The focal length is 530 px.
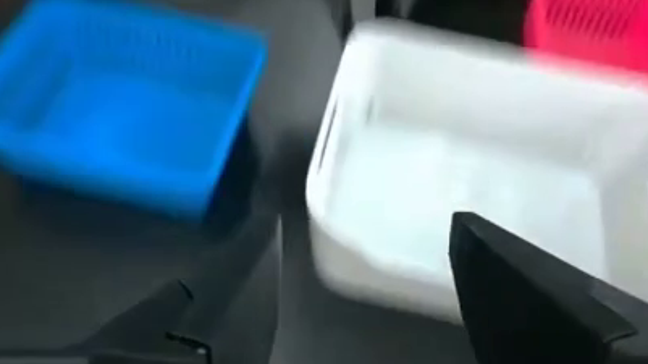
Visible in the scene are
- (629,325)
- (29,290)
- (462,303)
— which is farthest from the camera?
(29,290)

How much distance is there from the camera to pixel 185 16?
1.364 feet

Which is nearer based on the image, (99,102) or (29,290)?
(29,290)

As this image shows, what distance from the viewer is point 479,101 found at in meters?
0.332

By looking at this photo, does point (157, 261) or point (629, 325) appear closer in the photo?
point (629, 325)

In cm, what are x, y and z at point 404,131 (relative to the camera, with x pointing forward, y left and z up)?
(36.1, -5.5, 3.5)

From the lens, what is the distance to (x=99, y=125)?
348 mm

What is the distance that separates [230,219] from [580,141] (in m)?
0.229

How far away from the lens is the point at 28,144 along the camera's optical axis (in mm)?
279

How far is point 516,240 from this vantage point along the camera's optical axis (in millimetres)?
90

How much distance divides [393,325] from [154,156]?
0.181m

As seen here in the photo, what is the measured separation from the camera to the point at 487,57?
30.7 centimetres

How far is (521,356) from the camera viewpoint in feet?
0.258

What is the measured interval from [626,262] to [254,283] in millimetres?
291

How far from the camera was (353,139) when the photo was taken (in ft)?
1.148

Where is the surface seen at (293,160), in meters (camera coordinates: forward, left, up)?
(0.349, 0.020, 0.014)

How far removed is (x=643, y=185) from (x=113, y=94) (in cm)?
34.3

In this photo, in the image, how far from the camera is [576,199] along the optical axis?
34.6cm

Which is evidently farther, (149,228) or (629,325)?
(149,228)

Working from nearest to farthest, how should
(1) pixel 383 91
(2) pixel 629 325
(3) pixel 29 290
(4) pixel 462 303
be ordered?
(2) pixel 629 325 → (4) pixel 462 303 → (3) pixel 29 290 → (1) pixel 383 91

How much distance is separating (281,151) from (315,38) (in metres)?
0.114

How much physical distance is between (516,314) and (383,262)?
0.174 m

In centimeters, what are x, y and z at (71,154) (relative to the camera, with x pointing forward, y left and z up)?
(27.6, 13.2, 1.5)
